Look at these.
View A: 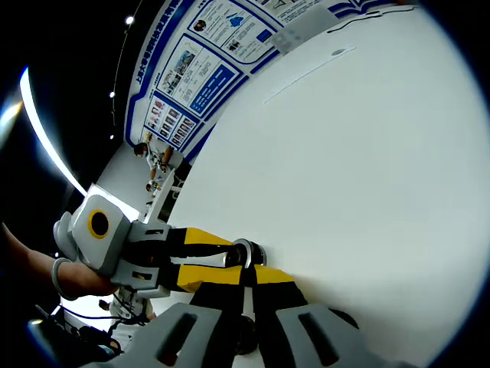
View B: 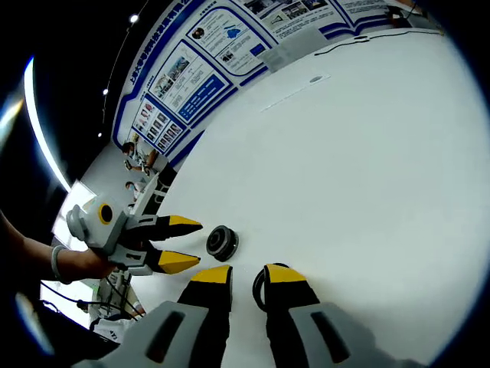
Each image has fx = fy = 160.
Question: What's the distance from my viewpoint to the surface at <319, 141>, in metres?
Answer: Roughly 0.198 m.

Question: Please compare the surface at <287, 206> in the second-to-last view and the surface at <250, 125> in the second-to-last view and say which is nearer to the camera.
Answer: The surface at <287, 206> in the second-to-last view.

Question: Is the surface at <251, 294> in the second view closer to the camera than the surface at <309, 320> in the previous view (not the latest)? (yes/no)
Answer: No.

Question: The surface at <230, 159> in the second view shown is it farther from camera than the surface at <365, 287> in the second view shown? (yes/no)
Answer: Yes.

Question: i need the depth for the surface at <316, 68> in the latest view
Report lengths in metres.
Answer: Roughly 0.394 m.

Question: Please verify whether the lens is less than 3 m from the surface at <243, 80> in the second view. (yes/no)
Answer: Yes.

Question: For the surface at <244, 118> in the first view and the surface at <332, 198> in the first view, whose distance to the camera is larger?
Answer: The surface at <244, 118> in the first view.

